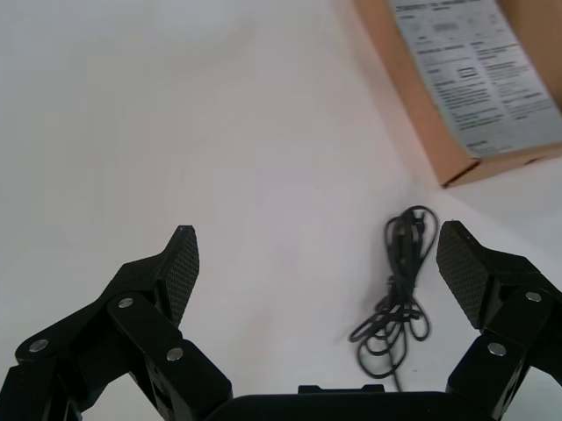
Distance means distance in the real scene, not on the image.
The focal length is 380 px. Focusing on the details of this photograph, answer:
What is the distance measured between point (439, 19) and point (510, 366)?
45.3 centimetres

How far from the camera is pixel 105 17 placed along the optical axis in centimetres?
35.3

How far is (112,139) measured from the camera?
31.2cm

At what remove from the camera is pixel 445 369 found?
11.45 inches

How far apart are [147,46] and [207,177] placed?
0.461 feet

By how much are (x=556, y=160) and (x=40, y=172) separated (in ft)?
1.56

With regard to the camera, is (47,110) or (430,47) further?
(430,47)

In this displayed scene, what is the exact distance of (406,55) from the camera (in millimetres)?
357

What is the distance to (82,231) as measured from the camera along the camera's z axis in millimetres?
282

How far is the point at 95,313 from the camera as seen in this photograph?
99 millimetres

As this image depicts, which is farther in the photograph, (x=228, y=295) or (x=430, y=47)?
(x=430, y=47)

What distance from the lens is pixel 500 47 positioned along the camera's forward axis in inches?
16.88

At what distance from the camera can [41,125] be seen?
0.30 metres

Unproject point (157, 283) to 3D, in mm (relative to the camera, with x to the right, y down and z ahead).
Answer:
(-36, 21, 112)

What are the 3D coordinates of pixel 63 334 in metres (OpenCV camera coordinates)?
(-0.051, 0.029, 0.091)

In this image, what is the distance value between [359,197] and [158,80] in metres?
0.20

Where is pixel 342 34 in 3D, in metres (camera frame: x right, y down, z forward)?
(0.064, -0.184, 0.398)

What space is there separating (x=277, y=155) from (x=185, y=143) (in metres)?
0.08

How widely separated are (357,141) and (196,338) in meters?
0.22

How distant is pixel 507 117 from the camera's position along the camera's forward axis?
393mm

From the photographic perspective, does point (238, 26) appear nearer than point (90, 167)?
No
